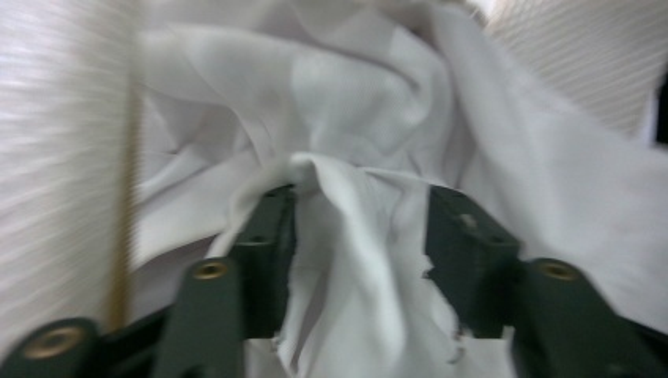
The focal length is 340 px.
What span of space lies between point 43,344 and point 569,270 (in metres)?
0.095

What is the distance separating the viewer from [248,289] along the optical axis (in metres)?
0.076

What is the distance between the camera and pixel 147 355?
2.38 inches

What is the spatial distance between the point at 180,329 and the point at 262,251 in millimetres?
25

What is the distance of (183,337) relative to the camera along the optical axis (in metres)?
0.053

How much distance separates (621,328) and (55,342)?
9.0 cm

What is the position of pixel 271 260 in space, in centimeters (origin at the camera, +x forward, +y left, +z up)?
(7.6, 1.4, -1.6)

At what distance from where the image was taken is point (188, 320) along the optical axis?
5.6 cm

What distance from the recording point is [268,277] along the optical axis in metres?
0.076

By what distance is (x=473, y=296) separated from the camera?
7.5 centimetres

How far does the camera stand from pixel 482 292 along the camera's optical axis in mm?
74

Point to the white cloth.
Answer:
[355,101]

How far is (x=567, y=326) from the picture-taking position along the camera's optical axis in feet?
0.180

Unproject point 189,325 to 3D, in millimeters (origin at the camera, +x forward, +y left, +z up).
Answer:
(55, 23, -22)
